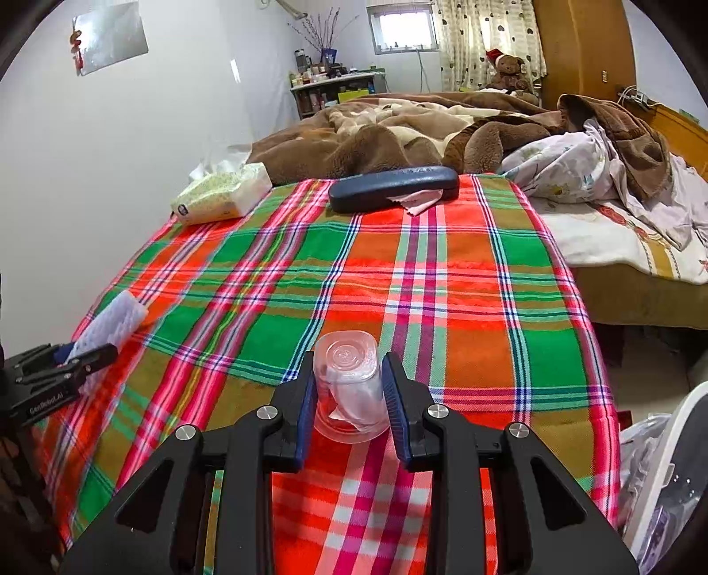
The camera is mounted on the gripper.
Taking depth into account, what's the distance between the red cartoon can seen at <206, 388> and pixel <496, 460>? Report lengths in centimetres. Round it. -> The camera can't see the red cartoon can from here.
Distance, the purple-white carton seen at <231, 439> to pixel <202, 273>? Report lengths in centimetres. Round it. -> I'd need a view that shows the purple-white carton, and this one doesn't.
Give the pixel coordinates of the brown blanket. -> <390, 133>
